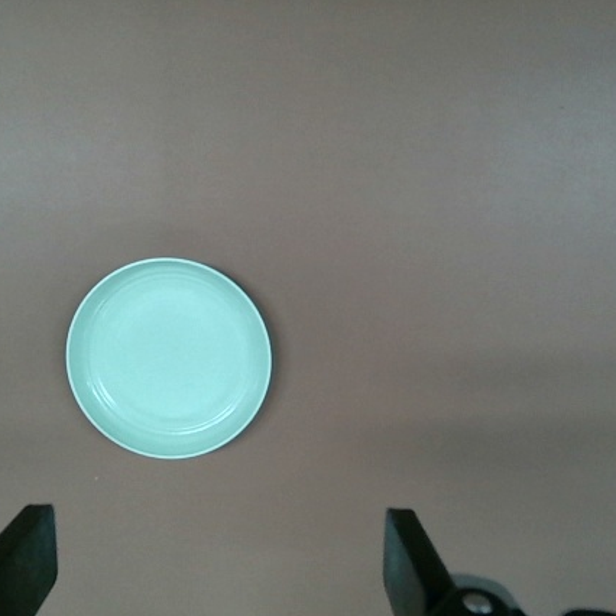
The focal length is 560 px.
**The green plate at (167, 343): how far in front of the fingers, along the direction the hand points?**
About 398 millimetres.

**Do I correct left or right to get aligned with the green plate?**
From what I can see, left.

